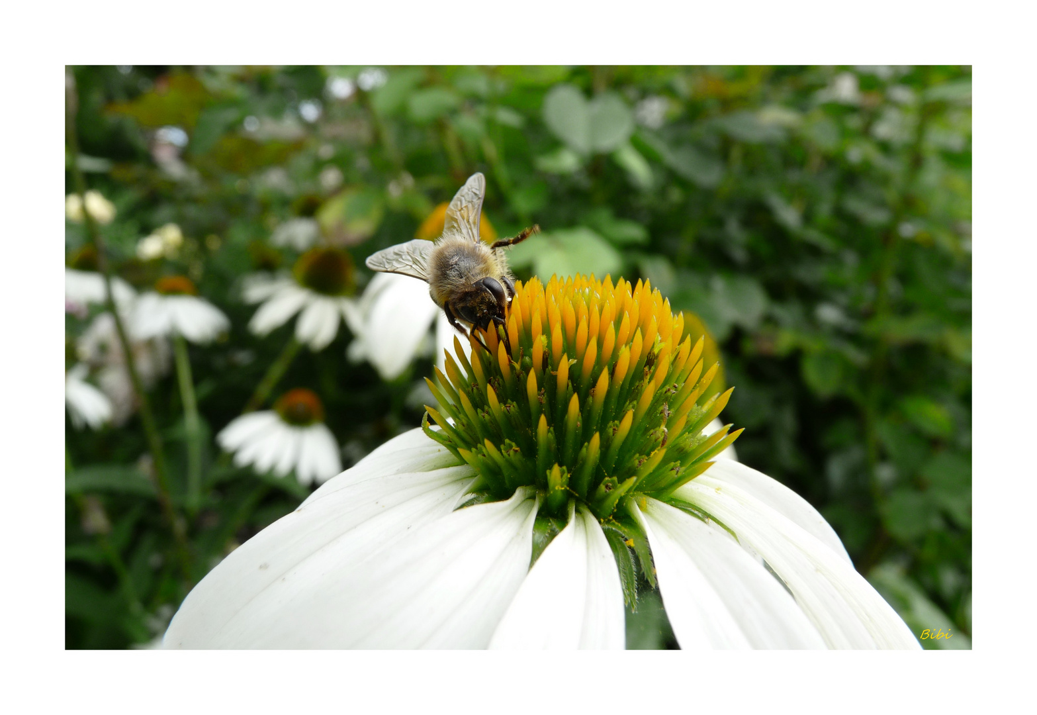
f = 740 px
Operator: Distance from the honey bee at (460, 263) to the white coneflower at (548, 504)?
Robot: 2.5 centimetres
